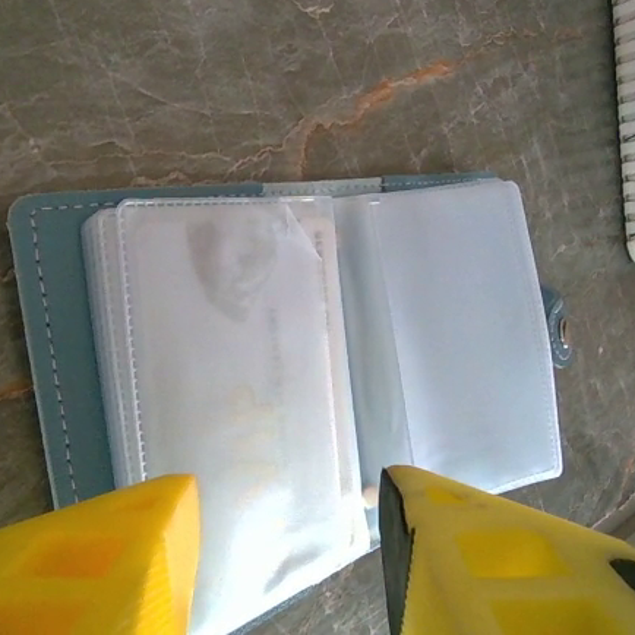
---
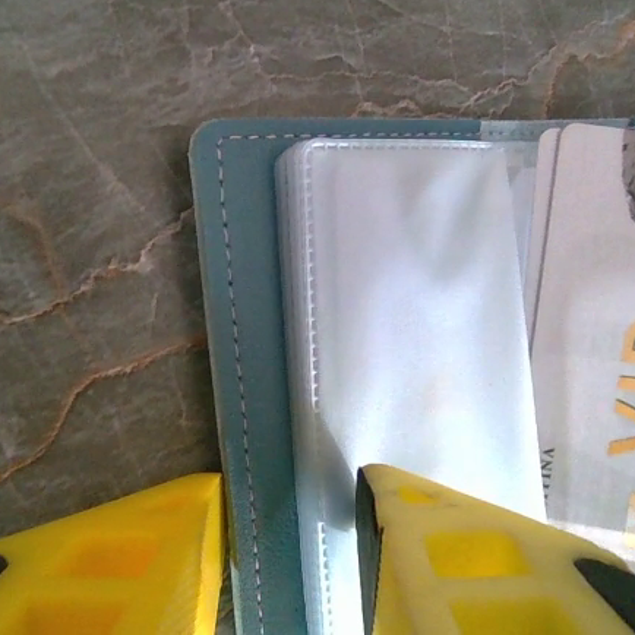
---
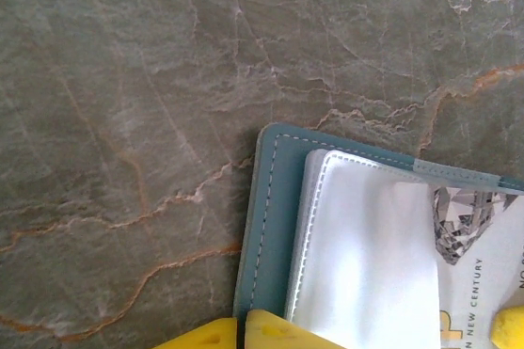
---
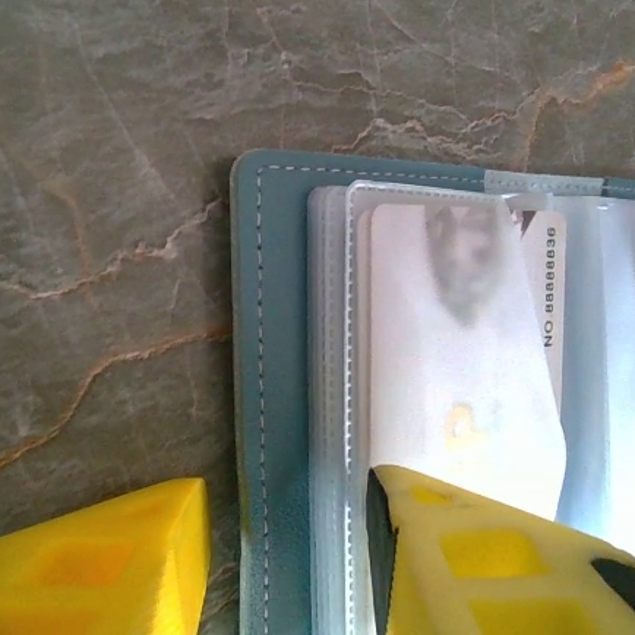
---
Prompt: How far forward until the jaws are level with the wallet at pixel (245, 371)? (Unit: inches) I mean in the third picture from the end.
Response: Roughly 0.3 in.

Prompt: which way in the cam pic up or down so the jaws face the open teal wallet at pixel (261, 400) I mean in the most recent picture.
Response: Move the hand up.

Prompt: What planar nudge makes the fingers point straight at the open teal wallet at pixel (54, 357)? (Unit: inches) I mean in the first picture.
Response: Translate 1.7 in left and 0.5 in up.

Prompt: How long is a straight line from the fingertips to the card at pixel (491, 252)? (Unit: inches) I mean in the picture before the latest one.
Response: About 3.0 in from the card at pixel (491, 252).

